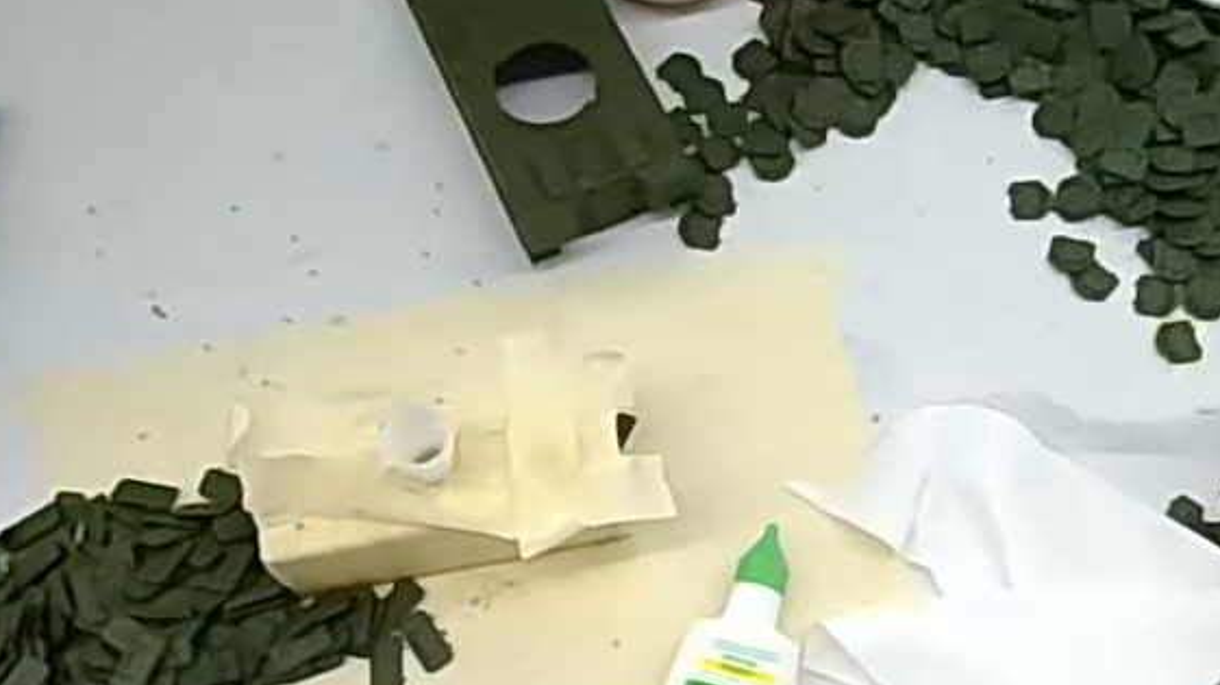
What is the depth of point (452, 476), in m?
0.27
